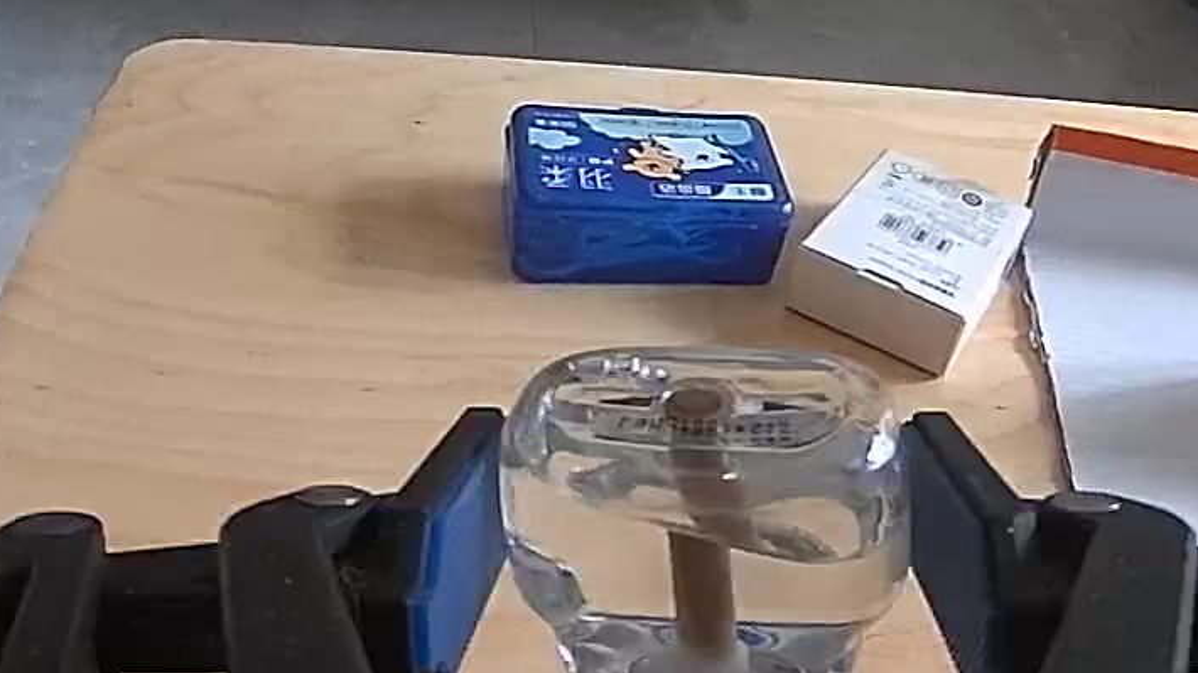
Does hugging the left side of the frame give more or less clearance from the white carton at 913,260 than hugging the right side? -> More.
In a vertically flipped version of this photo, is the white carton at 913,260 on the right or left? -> Right.
